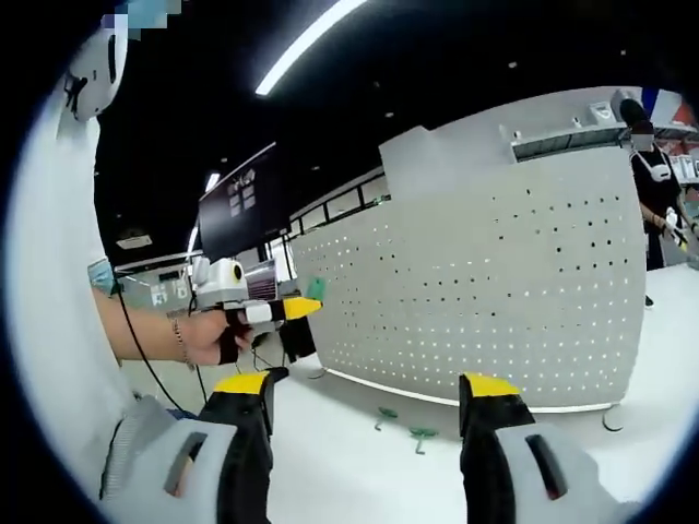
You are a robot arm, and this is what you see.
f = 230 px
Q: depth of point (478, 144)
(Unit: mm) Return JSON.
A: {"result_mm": 2220}
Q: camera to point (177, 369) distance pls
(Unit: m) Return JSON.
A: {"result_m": 2.163}
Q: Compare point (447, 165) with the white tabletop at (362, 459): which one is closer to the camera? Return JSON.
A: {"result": "white tabletop at (362, 459)"}
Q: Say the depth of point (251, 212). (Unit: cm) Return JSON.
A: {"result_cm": 77.3}
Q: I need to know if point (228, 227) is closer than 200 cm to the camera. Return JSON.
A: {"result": true}
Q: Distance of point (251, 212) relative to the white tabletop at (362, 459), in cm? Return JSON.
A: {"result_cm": 82.4}
